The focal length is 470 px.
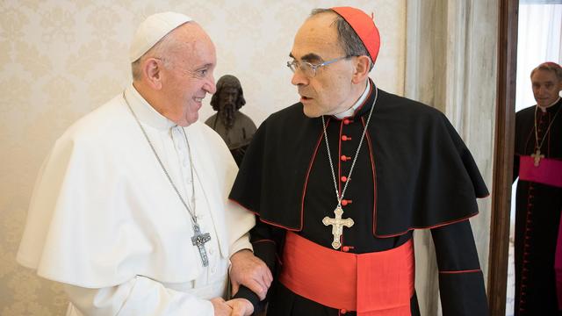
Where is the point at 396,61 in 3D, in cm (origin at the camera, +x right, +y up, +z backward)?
(85, 71, -350)

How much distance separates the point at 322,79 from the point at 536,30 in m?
1.75

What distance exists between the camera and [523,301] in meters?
3.49

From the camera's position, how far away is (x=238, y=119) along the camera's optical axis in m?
3.03

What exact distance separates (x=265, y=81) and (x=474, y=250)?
187 cm

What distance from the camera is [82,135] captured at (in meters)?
1.82

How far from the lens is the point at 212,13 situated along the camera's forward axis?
3.28 meters

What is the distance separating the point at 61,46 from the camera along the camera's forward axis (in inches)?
125

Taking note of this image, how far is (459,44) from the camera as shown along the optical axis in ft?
10.3

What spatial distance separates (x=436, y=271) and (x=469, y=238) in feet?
4.83

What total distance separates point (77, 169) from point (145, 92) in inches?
17.3

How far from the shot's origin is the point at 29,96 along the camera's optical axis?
3.21 meters

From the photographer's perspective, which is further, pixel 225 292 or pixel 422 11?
pixel 422 11

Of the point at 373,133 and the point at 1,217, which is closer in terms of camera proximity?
the point at 373,133

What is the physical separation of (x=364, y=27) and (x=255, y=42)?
4.73 ft

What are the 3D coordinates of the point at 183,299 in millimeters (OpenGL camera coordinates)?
(-379, -548, -1832)

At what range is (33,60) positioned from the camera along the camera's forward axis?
3.17m

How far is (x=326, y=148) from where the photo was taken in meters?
2.19

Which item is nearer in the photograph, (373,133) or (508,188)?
(373,133)

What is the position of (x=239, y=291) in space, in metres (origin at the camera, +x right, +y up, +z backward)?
(-0.18, -0.58, -2.07)

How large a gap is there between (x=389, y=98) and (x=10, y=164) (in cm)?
261
